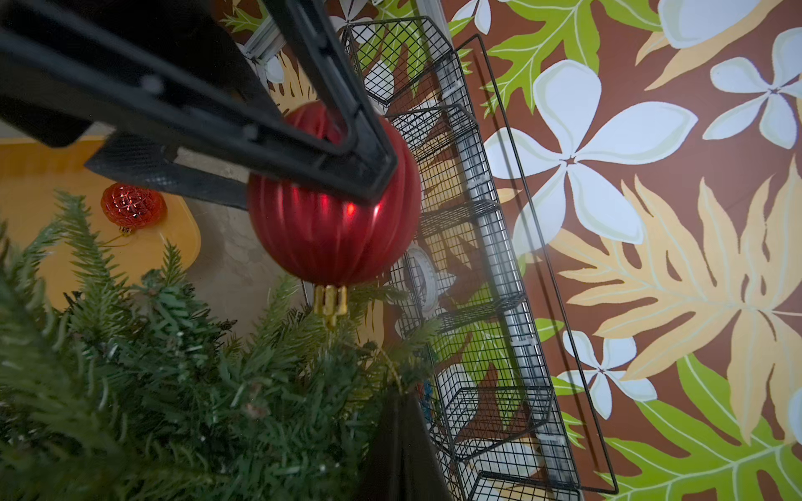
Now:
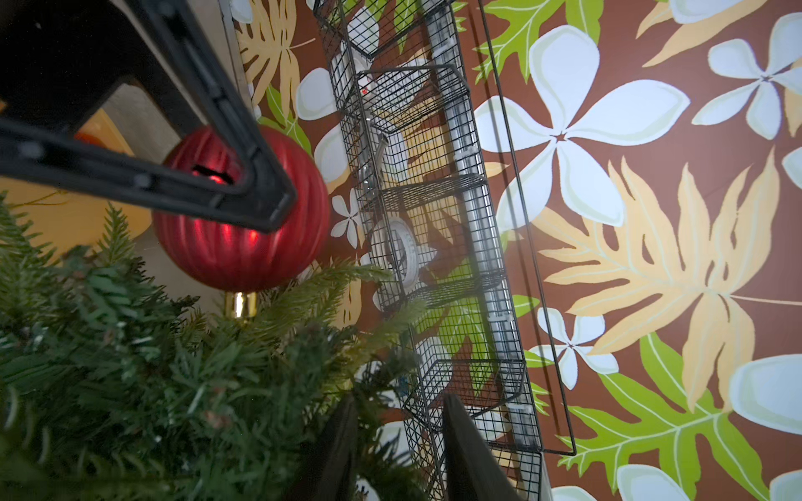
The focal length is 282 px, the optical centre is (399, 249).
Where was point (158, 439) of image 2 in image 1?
[203, 438]
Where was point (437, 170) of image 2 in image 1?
[451, 199]
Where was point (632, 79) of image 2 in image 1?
[635, 102]
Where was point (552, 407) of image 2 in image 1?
[587, 439]
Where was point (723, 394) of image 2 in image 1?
[782, 423]
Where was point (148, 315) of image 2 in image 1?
[200, 327]
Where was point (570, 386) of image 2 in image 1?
[605, 415]
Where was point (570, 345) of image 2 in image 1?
[601, 369]
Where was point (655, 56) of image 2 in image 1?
[656, 79]
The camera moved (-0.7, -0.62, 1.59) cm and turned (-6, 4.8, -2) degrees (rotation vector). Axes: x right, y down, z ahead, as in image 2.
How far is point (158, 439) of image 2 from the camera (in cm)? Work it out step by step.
Same point in image 1: (203, 438)
Lens distortion: small, but non-square pixels can throw off triangulation
Estimated depth ~ 10.5 cm
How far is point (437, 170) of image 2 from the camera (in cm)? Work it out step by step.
Same point in image 1: (451, 199)
Lens distortion: small
With the camera's turn undone = (451, 199) rotated by (6, -4.8, 2) degrees = (430, 170)
Disparity in x = 430 - 437 = -7 px, too small to triangulate
Estimated depth ~ 41.8 cm
